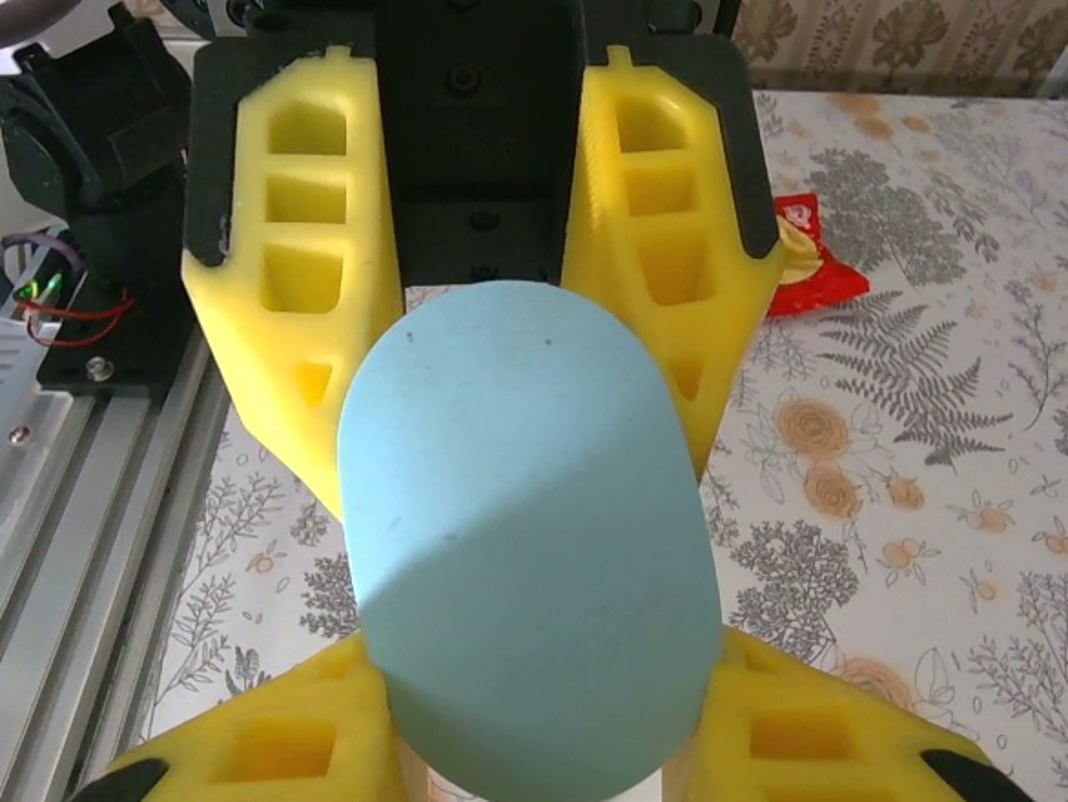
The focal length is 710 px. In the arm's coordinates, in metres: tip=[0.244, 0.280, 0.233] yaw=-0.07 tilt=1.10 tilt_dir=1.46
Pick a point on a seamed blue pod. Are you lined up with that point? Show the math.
Seamed blue pod: at (527, 551)
Where the gripper would land if lowered vertically: (541, 675)
Offset right in the picture ≈ -0.003 m
Offset up in the picture ≈ 0.005 m
Picture right, in the arm's axes = (cos(yaw), sin(yaw)) = (cos(-0.07), sin(-0.07)) = (0.998, -0.070)
Picture up, in the arm's axes = (-sin(yaw), cos(yaw)) = (0.070, 0.998)
Move = offset right × picture right + offset up × picture up = -0.003 × (0.998, -0.070) + 0.005 × (0.070, 0.998) = (-0.003, 0.005) m
Target = tip + move = (0.244, 0.280) + (-0.003, 0.005) = (0.241, 0.285) m
Distance to move = √((-0.003)² + 0.005²) = 0.006 m
Lined up (within 0.02 m)? 0.006 < 0.02, so yes
